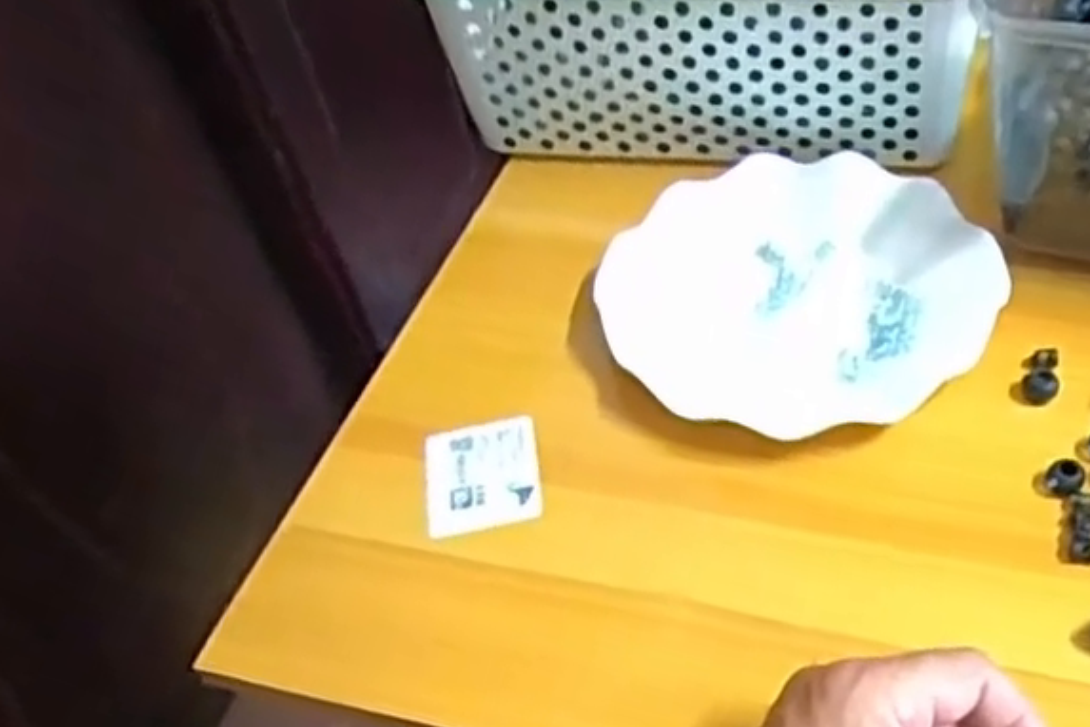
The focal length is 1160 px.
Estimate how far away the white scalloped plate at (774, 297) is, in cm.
56.9
